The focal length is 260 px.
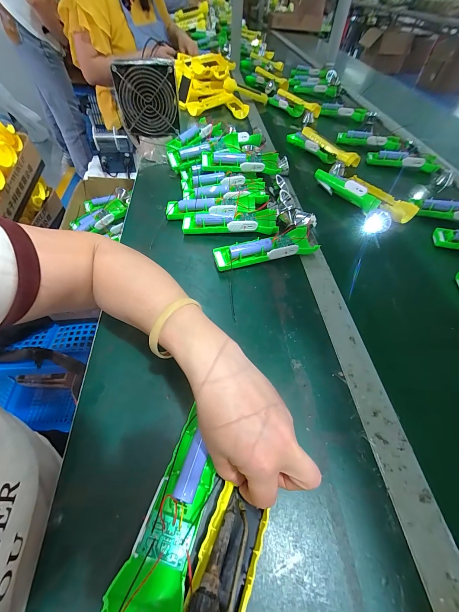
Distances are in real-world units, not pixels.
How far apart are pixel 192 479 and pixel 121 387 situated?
12.7 cm

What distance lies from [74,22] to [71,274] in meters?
1.309

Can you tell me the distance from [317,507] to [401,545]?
0.232 ft

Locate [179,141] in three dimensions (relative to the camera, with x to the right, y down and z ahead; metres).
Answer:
(-0.114, -0.378, 0.597)

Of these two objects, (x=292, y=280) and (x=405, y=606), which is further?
(x=292, y=280)

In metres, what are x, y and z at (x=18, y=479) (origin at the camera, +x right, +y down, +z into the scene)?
(-0.141, 0.116, 0.174)

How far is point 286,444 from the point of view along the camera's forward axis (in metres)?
0.185

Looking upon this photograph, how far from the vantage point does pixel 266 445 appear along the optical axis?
0.179 meters

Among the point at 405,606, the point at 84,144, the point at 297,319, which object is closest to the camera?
the point at 405,606

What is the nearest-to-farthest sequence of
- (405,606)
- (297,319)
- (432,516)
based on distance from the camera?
(405,606) < (432,516) < (297,319)

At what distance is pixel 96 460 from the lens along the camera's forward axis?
246mm

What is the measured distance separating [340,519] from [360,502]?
0.024 metres

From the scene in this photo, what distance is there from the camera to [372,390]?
29.9 centimetres

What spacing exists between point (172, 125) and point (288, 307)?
513 mm

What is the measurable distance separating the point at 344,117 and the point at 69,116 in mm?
1618

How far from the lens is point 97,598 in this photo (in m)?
0.192

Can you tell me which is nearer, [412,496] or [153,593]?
[153,593]

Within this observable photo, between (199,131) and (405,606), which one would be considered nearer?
(405,606)

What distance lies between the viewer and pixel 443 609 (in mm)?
196

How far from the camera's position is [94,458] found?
0.247 metres

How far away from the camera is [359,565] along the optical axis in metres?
0.209

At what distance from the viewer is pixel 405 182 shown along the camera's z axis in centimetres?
68.0

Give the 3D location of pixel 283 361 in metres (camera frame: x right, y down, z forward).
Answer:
(0.066, 0.067, 0.319)
